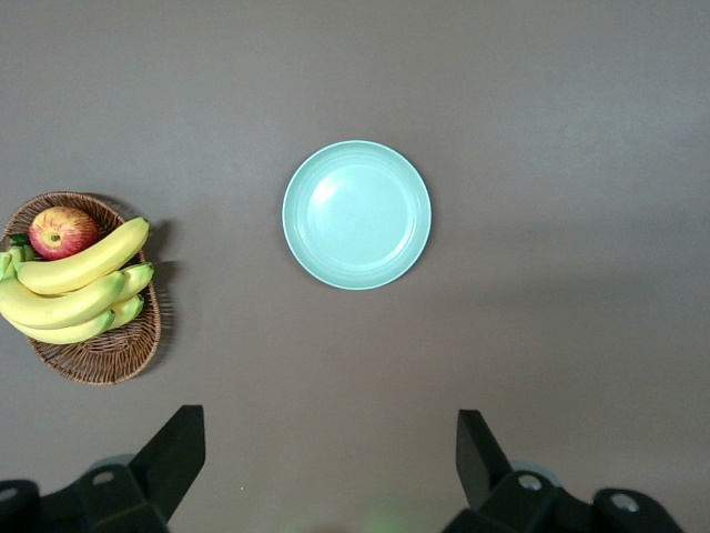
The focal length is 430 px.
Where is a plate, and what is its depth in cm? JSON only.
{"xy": [356, 213], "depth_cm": 59.4}
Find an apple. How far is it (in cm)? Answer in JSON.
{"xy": [62, 232], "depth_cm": 54.4}
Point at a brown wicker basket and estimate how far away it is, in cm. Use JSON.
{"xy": [114, 355], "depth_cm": 63.7}
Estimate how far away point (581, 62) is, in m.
0.55
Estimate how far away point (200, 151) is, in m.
0.59
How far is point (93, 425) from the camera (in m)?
0.67
